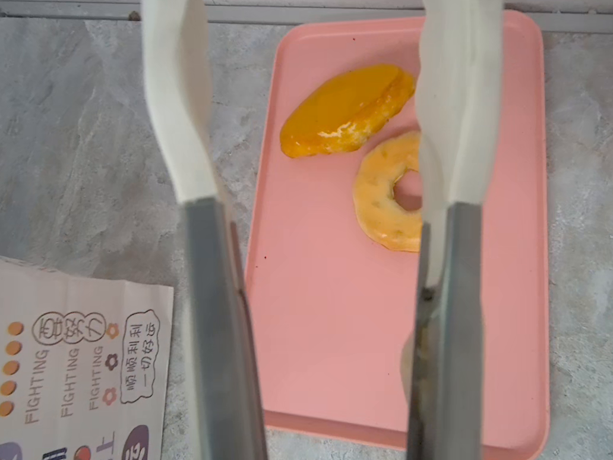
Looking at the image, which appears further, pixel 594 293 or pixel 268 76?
pixel 268 76

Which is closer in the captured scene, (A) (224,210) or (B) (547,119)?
(A) (224,210)

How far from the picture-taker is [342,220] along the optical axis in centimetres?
38.4

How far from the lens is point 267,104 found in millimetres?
441

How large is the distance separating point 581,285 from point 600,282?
15 mm

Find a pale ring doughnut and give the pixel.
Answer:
[385,195]

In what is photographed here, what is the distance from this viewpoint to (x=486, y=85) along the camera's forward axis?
0.068 meters

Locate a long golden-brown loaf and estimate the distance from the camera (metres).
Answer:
(348,112), 0.347 metres

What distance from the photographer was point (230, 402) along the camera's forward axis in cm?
7.3

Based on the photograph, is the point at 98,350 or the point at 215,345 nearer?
the point at 215,345

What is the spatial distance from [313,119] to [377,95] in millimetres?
64

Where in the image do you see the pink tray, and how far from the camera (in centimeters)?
[337,333], 36.3 centimeters

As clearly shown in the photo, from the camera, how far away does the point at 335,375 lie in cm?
35.7

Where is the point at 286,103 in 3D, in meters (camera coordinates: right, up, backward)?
(-0.020, 0.126, -0.430)

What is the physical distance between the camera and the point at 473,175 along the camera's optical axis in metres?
0.067

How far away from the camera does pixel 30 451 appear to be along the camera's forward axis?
0.923 feet

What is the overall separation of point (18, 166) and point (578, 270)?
626 mm

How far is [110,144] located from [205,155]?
47.1 cm

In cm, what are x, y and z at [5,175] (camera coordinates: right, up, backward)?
(-36.7, 6.5, -53.1)

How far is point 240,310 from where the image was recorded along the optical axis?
78 millimetres
